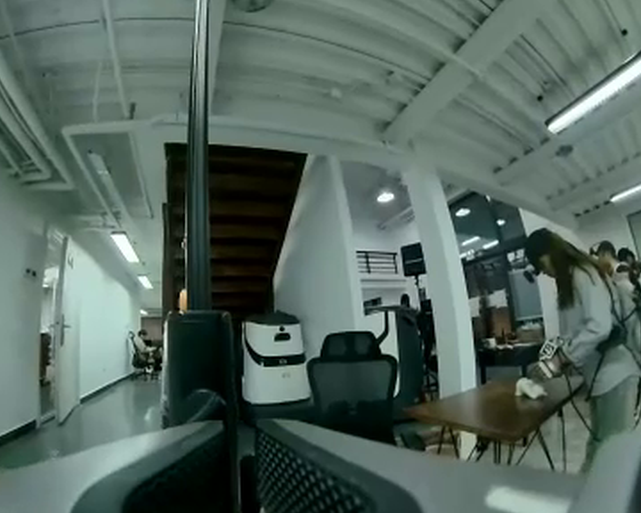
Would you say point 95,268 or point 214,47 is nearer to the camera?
point 214,47

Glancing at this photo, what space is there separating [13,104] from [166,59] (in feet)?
3.409

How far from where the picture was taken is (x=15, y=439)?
914 millimetres

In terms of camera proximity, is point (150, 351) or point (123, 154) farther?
point (150, 351)

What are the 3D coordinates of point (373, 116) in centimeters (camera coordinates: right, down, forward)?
(49.9, -119.8, 231.8)

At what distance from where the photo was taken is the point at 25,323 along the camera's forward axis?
139.1 cm

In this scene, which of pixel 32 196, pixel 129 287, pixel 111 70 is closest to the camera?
pixel 111 70

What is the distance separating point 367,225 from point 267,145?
9.252 ft

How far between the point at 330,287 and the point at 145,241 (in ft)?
8.763

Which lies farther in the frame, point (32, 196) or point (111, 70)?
point (32, 196)

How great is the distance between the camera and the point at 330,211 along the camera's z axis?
228.7 cm

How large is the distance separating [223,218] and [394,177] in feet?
7.278

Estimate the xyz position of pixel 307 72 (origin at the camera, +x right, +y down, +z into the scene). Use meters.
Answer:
(-0.020, -1.286, 1.749)

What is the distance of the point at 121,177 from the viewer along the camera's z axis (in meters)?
2.040

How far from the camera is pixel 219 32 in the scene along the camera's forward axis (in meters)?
1.171

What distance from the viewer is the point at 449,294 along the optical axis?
2226mm

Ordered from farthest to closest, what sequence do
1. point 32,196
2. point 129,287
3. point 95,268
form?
point 129,287 > point 95,268 > point 32,196

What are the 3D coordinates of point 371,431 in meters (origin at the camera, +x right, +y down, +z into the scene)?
(0.325, 0.924, 1.335)

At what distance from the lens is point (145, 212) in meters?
2.634

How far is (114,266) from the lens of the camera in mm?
3097

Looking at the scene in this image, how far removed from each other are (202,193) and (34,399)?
3.071 meters

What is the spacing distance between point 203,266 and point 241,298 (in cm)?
306.2

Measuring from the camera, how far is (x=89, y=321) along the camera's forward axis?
2.618 m
